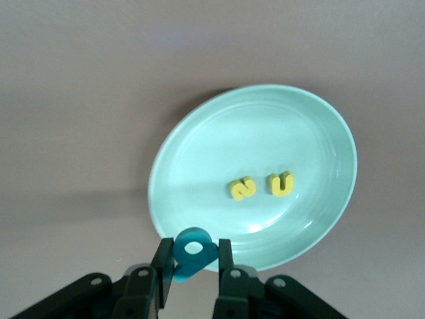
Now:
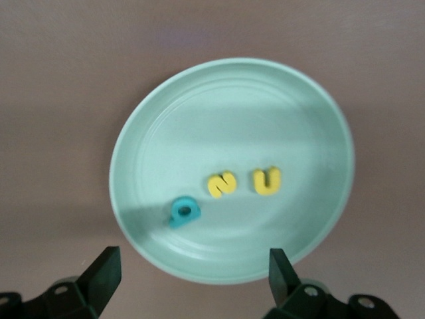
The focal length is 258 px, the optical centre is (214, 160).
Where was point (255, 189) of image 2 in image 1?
[271, 191]
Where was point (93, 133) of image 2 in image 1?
[131, 149]
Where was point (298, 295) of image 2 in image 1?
on the gripper
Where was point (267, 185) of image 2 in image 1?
[282, 188]
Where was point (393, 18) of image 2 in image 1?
[393, 42]
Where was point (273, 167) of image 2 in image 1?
[287, 172]
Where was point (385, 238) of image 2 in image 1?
[381, 228]
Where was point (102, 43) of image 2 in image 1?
[140, 72]
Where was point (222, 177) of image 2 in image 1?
[243, 183]
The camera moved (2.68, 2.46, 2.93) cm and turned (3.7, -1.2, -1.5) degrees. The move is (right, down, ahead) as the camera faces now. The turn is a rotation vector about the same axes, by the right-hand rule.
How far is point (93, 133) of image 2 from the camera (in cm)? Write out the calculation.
Same point in image 1: (131, 149)
Lens distortion: small
Corrected for the turn = (131, 149) rotated by (-3.7, 1.2, 1.5) degrees = (137, 164)
Shift in x = 137 - 93 = 44 px
Pixels from centre = 137 - 214 = -77 px
Depth = (focal length * move right - pixels from centre * move ahead) / shift = (258 * 2.68 - (-77) * 2.93) / 44 = (691.44 - (-225.61)) / 44 = 917.05 / 44 = 20.8 cm
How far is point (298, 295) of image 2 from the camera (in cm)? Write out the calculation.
Same point in image 1: it moves with the camera, so can't triangulate
Depth: about 10.3 cm
